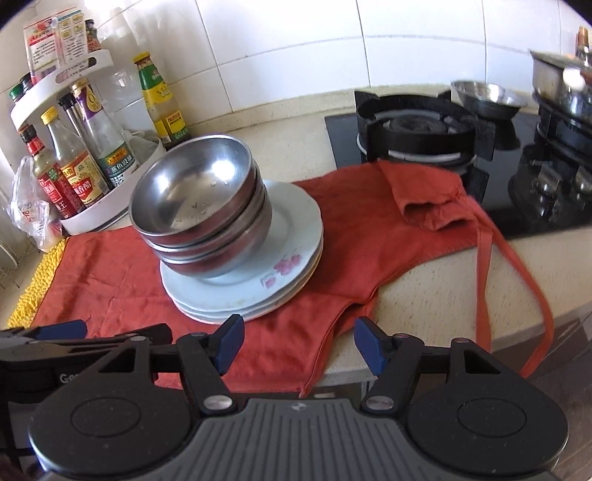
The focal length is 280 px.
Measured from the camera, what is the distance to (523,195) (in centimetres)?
25.8

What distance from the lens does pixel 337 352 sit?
0.202 metres

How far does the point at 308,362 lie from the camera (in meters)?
0.196

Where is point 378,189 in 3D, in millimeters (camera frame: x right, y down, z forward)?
(88, -74, 294)

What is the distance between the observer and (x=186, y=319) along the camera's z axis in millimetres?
243

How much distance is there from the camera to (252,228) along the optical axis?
212 millimetres

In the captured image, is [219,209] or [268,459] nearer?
[268,459]

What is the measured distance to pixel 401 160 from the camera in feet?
1.052

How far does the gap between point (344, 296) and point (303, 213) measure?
0.097 meters

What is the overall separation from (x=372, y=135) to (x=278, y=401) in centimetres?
33.2

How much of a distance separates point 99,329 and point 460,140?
49.7 centimetres

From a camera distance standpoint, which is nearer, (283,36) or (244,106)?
(283,36)

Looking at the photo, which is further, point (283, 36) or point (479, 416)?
point (283, 36)

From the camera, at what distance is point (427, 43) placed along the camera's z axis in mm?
423

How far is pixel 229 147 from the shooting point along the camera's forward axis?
0.217m

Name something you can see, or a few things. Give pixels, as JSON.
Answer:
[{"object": "black stove", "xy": [418, 130]}]

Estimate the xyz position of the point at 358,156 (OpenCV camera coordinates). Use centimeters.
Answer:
(8.5, -14.2, 37.3)

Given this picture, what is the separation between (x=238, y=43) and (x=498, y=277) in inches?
24.37
